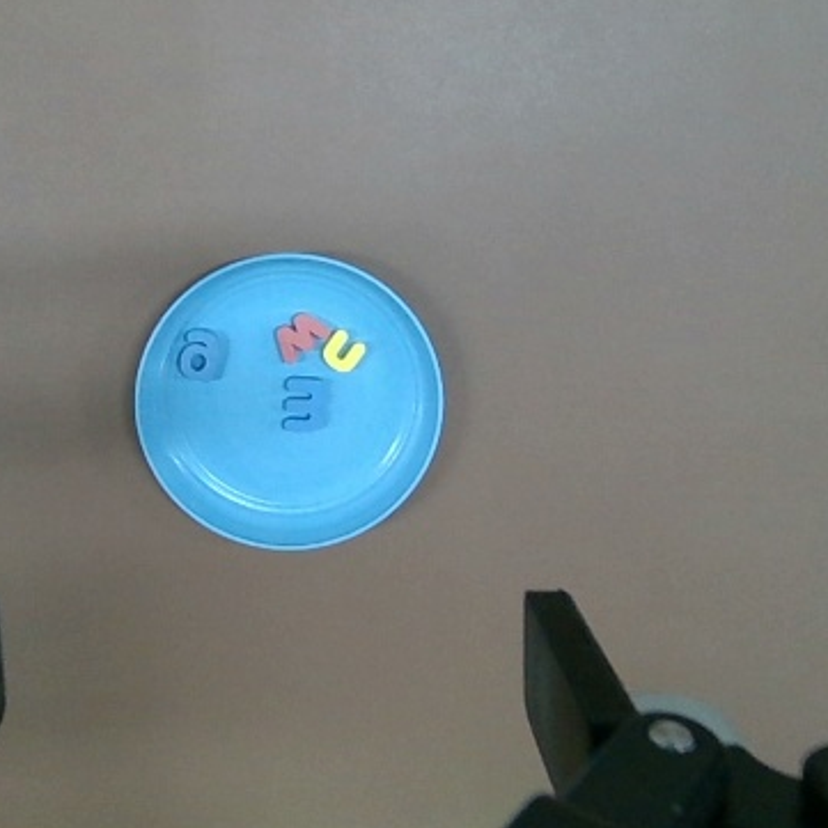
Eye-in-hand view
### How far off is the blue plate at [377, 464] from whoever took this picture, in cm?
Around 59 centimetres.

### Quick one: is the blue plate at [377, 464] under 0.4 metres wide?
Yes.

